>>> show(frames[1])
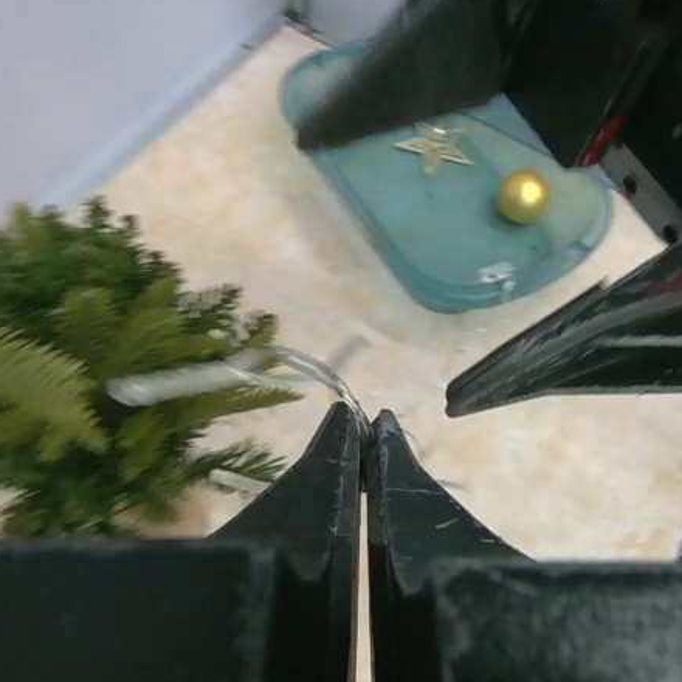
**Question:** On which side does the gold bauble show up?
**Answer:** Right

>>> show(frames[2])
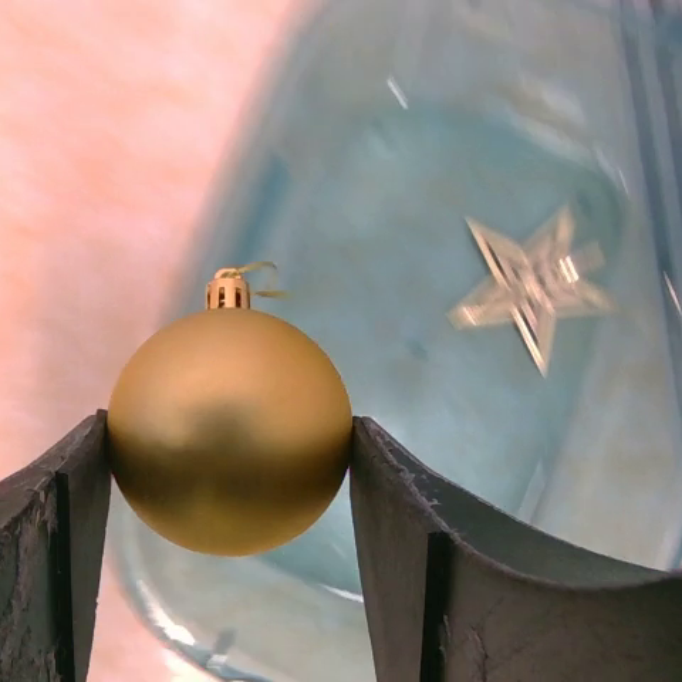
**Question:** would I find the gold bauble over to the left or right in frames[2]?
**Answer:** Left

